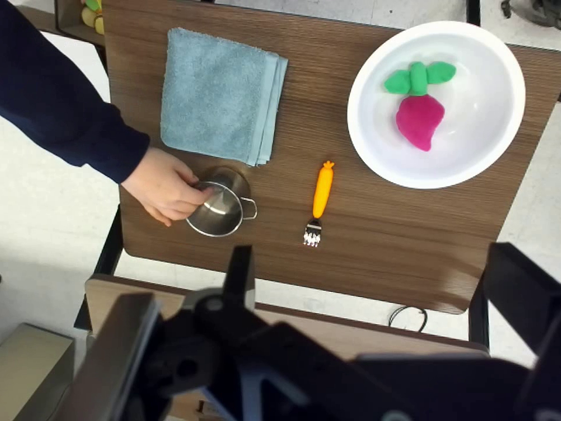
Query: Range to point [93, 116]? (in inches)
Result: around 19.3 in
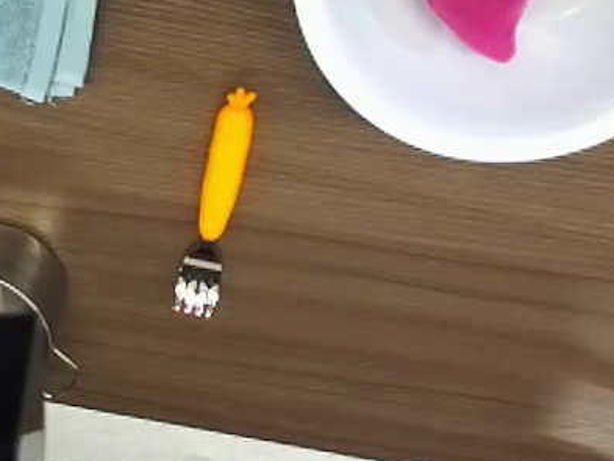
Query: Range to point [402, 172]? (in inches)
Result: around 26.6 in
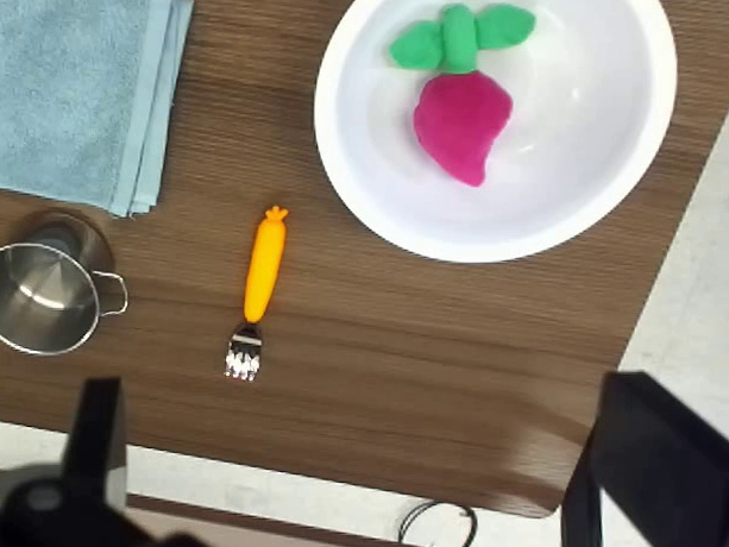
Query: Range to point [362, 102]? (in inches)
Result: around 22.8 in
